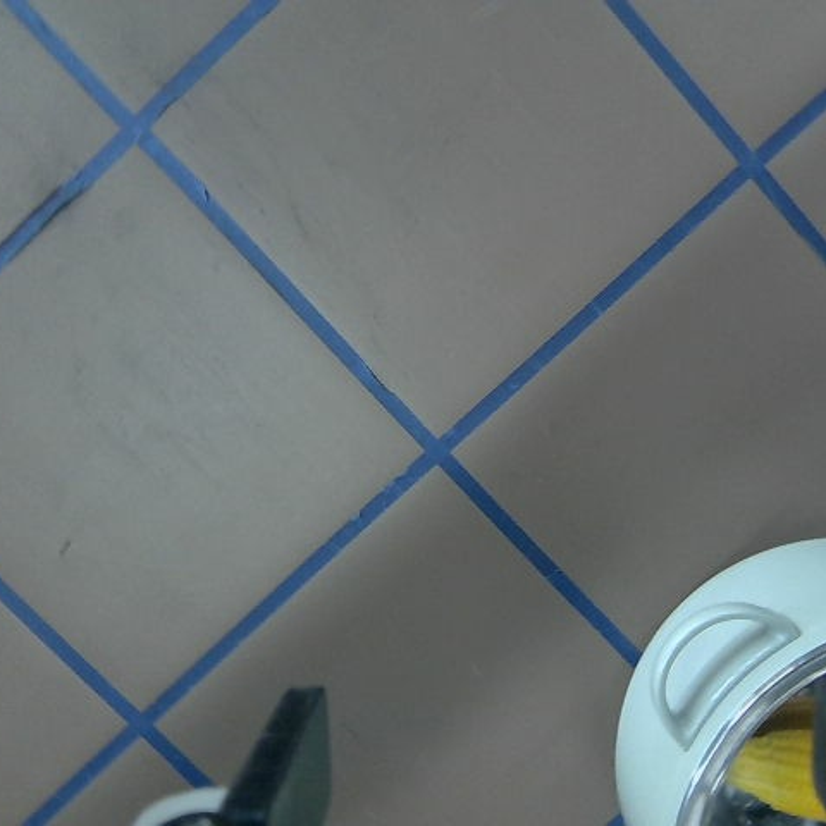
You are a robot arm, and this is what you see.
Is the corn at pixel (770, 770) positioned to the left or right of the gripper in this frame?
right

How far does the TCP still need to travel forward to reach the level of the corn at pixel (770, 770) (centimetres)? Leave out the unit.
23.3

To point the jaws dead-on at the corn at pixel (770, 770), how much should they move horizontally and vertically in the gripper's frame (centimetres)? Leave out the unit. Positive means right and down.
(12.5, 15.0)

